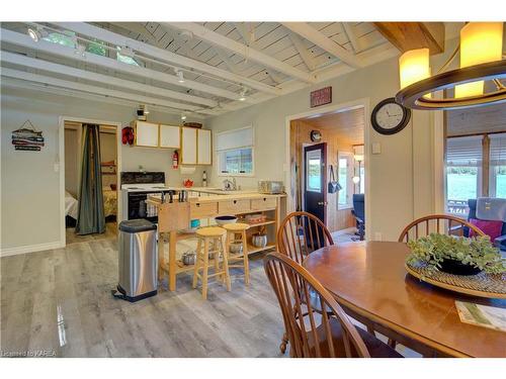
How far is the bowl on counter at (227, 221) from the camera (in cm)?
333.6
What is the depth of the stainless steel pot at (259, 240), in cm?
365.6
